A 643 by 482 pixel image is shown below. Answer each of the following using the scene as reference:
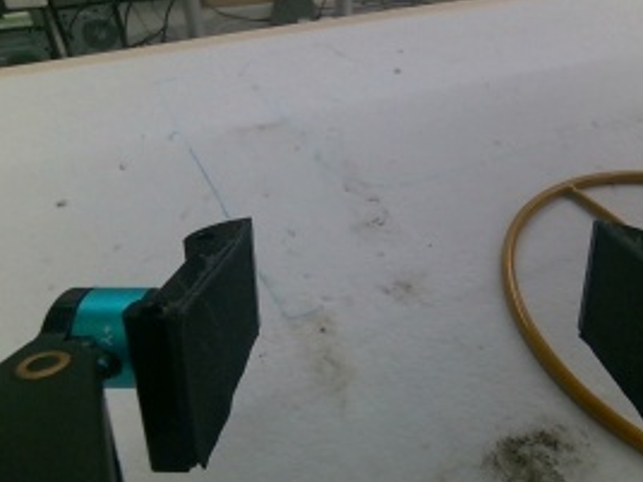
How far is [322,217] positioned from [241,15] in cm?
223.9

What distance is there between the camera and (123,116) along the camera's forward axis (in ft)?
0.985

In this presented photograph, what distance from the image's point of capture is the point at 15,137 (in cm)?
28.3

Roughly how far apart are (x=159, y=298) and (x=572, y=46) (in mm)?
402

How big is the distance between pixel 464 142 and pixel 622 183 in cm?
8.1

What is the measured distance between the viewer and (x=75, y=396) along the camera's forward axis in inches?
2.48

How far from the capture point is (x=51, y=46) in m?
1.299

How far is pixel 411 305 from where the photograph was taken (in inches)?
7.30

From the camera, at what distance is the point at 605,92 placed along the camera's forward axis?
31.8cm

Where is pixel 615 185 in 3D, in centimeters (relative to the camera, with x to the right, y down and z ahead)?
(14.3, -2.7, 23.9)

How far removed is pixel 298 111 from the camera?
30.1cm

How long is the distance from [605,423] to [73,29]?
162.8cm

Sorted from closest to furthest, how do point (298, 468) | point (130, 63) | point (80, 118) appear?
point (298, 468)
point (80, 118)
point (130, 63)

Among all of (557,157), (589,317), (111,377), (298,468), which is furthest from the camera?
(557,157)

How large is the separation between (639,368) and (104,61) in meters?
0.371

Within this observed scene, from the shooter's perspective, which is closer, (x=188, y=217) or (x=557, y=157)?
(x=188, y=217)

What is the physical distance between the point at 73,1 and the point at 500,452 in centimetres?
161.0

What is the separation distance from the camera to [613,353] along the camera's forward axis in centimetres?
9.2

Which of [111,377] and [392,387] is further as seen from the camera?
[392,387]

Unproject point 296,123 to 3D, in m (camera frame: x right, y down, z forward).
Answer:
(-0.013, -0.065, 0.291)

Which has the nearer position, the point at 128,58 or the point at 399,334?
the point at 399,334

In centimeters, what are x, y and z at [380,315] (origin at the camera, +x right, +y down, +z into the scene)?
(2.1, 2.6, 18.3)

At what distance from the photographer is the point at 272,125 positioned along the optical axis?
0.288 metres
